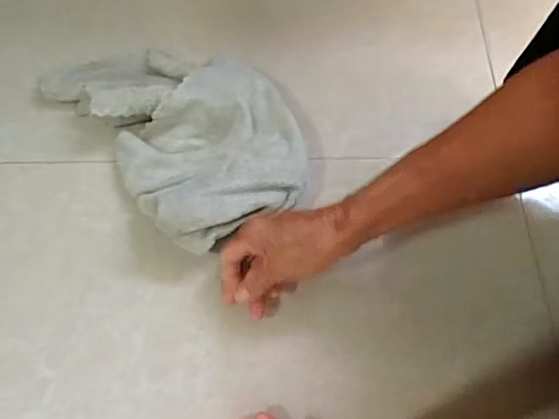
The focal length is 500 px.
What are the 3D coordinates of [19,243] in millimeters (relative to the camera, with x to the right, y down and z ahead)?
(-250, 33, 484)

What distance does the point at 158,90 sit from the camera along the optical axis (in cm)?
49.6

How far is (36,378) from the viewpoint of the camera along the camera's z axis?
0.438 metres

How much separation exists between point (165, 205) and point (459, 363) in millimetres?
297

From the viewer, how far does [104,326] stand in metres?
0.453

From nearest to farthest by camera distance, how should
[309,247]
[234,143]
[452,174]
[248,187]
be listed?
[452,174] → [309,247] → [248,187] → [234,143]

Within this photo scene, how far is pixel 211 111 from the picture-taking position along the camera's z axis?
1.641 feet

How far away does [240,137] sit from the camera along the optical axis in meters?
0.507

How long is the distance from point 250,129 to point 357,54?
0.165m

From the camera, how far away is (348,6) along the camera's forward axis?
1.957ft

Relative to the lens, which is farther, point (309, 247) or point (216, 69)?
point (216, 69)

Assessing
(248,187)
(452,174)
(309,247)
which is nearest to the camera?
(452,174)

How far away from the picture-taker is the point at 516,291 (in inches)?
18.84

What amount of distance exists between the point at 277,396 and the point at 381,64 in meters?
0.373

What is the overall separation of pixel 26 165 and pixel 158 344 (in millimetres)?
233

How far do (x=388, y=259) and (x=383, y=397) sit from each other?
0.125m

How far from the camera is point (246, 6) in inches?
22.98

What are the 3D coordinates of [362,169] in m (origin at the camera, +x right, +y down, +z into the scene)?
(0.087, -0.042, 0.527)

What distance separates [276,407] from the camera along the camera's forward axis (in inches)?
17.12

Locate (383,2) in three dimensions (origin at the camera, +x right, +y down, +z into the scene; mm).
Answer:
(126, -249, 607)

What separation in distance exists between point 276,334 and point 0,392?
0.793 feet

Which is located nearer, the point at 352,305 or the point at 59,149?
the point at 352,305

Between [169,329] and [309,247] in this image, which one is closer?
[309,247]
